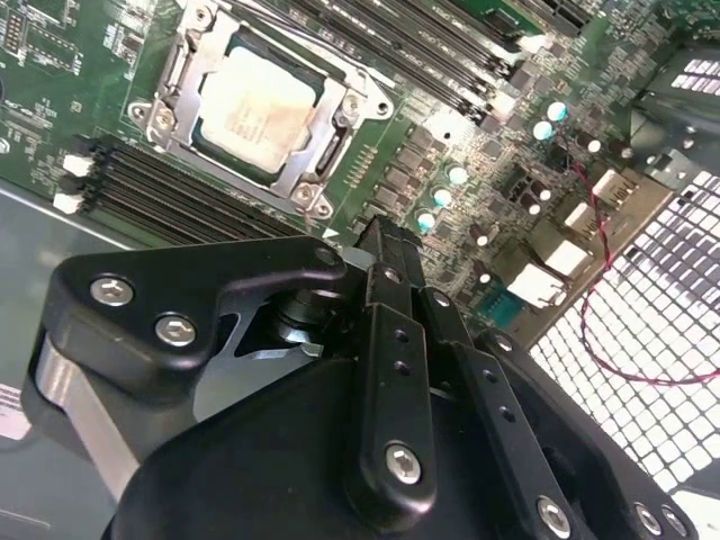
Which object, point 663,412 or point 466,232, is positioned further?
point 466,232

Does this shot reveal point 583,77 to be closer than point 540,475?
No

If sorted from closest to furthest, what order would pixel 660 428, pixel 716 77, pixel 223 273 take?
pixel 223 273, pixel 660 428, pixel 716 77

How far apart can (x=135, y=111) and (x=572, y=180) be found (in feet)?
0.672

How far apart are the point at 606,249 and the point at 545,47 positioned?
0.091 meters

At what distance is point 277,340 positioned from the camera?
106 mm

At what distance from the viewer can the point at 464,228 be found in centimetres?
22.7

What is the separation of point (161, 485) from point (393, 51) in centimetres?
18.1

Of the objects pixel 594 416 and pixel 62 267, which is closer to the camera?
pixel 62 267

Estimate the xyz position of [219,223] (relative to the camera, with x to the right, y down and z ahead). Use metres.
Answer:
(-0.069, -0.022, 0.222)

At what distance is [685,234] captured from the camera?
16.8 centimetres

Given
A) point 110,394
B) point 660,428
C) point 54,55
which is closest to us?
point 110,394

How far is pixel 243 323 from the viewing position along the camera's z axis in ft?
0.310

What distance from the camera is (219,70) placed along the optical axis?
0.184 metres

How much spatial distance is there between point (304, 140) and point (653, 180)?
0.153 metres

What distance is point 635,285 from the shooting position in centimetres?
17.9

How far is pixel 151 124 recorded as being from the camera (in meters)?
0.199

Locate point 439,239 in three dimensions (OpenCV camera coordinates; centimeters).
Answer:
(4.2, -1.5, 22.9)

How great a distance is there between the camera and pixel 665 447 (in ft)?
0.460

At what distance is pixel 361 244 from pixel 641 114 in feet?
0.476

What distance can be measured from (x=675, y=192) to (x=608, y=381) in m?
0.082

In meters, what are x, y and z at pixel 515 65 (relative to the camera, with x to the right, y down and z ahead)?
(0.064, -0.082, 0.179)

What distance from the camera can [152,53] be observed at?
187 mm
